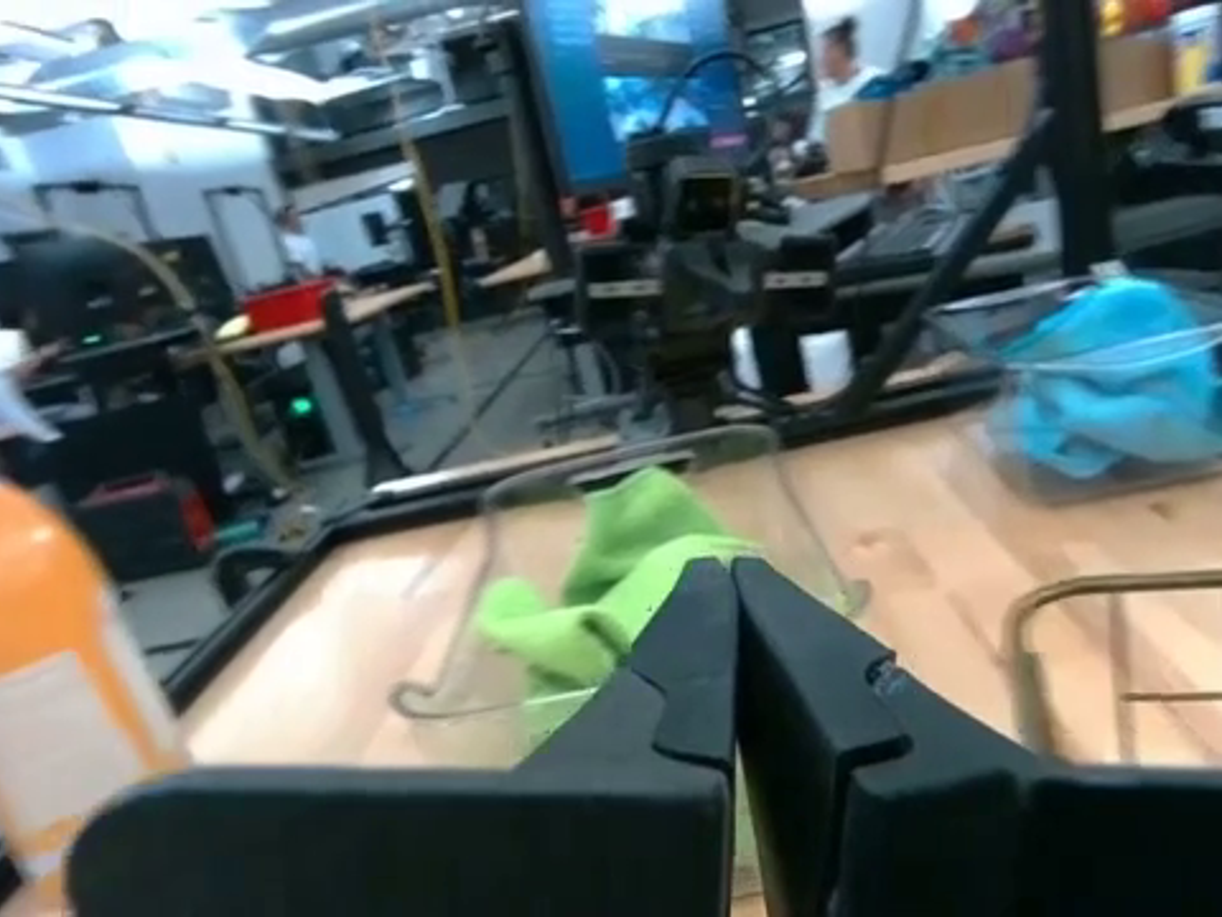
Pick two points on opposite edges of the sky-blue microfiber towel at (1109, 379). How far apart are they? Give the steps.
Real size: about 11.6 cm
Edge pixels: (1095, 287), (1123, 460)
Size in pixels = sqrt((1123 - 1095)^2 + (460 - 287)^2) = 175 px
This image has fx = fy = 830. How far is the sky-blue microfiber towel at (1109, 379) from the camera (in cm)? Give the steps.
Distance from the camera = focal length * real size / size in pixels = 830 * 11.6 / 175 = 55.0 cm
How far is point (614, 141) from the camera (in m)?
1.273
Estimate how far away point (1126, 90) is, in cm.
229.1
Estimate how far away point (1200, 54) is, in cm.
238.2
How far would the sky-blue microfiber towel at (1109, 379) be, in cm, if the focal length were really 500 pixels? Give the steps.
Distance from the camera = focal length * real size / size in pixels = 500 * 11.6 / 175 = 33.1 cm
